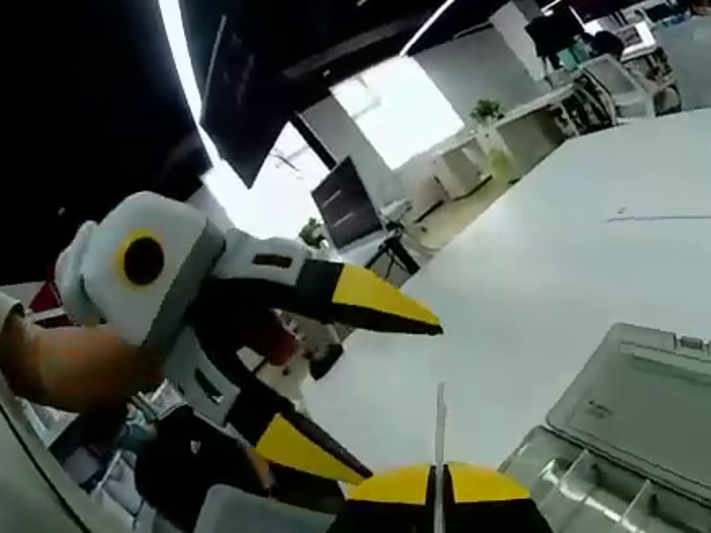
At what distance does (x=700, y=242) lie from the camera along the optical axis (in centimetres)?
25.7

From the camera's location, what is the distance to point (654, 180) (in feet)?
1.426

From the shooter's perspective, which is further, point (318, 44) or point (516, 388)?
point (318, 44)

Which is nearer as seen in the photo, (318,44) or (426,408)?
(426,408)

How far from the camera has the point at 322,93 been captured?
14.740ft

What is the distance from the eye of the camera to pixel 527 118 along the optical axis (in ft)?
11.365

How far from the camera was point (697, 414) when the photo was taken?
12.4 cm

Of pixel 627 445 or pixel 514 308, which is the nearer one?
pixel 627 445

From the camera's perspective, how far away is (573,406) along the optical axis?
0.701 feet

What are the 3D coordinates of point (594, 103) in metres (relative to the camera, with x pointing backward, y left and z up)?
(-2.937, -2.575, 2.015)

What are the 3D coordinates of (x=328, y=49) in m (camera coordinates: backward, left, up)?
(-3.627, 0.464, 2.659)

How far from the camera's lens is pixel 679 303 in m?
0.230

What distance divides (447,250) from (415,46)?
509.9 cm

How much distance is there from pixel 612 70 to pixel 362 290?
2376 millimetres

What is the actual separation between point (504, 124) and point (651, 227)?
3687 mm

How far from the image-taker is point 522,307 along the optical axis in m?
0.434

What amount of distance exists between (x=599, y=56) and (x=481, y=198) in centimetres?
257.9

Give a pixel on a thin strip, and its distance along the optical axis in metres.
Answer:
(690,211), 0.306 metres

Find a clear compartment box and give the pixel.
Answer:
[617,497]

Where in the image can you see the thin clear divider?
(439, 422)
